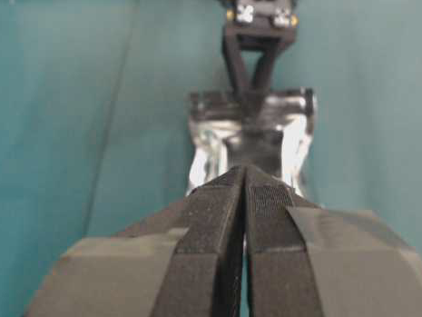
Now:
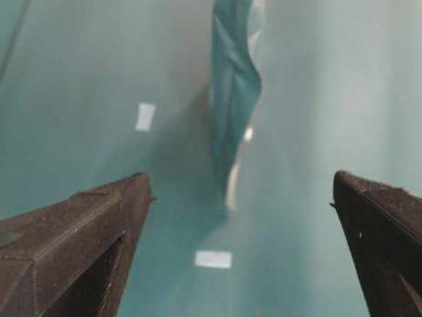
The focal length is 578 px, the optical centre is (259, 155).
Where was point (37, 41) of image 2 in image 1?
[96, 197]
